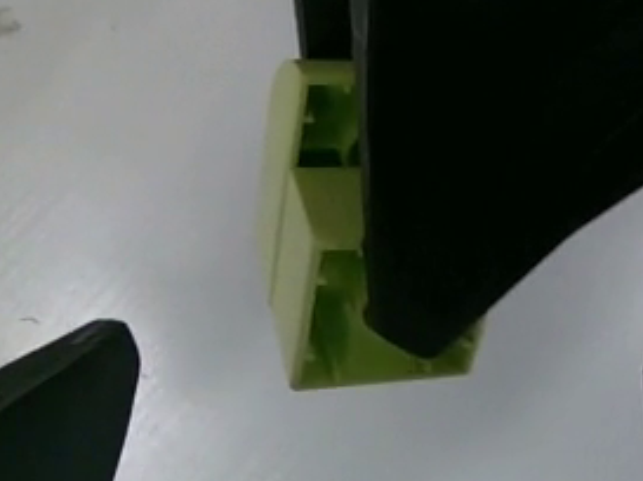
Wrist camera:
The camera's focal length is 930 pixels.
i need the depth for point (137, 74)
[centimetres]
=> ~34.7 cm.
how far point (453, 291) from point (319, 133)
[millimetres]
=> ~38 mm.
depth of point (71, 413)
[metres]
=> ~0.128 m.
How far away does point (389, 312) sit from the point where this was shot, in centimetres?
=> ~13.3 cm.
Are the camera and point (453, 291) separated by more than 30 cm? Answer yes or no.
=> No.
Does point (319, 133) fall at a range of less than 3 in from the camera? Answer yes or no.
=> No.
